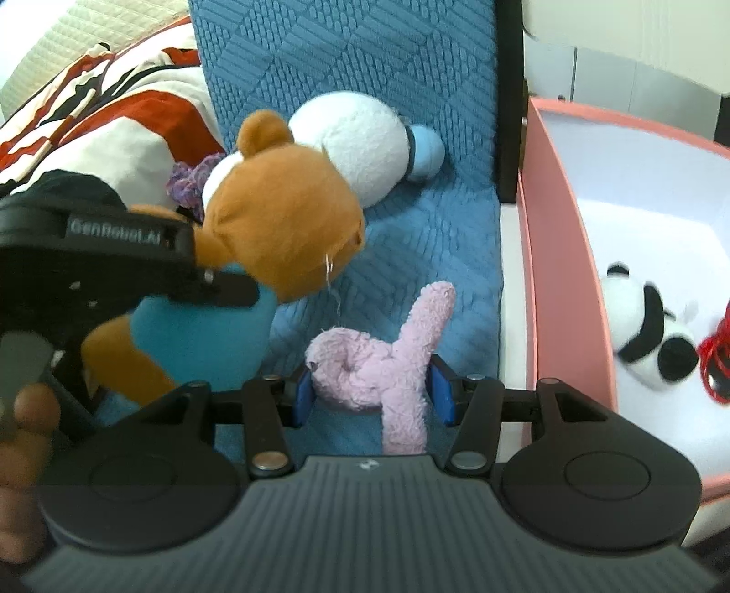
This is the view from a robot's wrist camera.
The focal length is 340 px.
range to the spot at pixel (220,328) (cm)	15.8
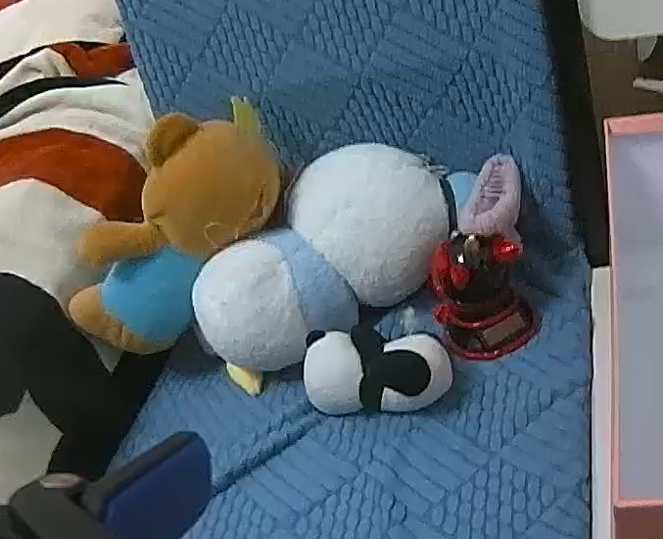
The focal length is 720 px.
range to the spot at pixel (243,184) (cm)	53.4
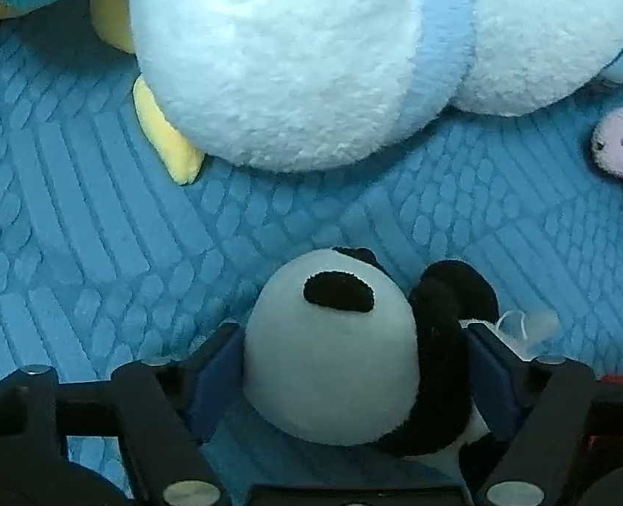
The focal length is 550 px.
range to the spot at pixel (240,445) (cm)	18.4
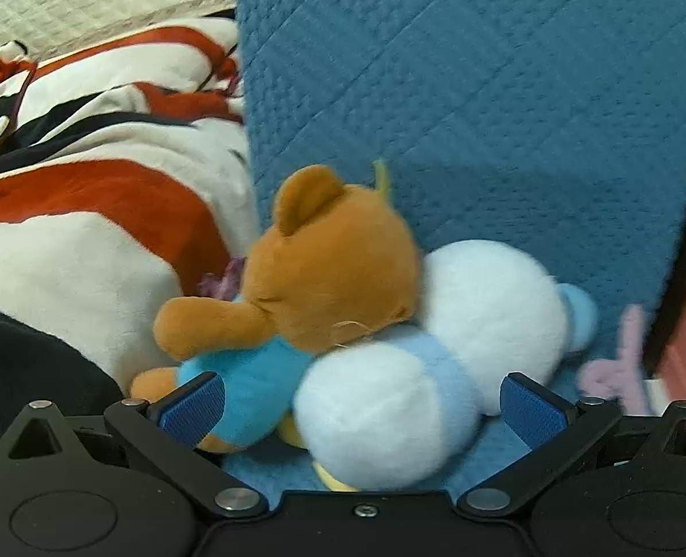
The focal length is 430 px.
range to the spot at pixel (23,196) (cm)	32.2
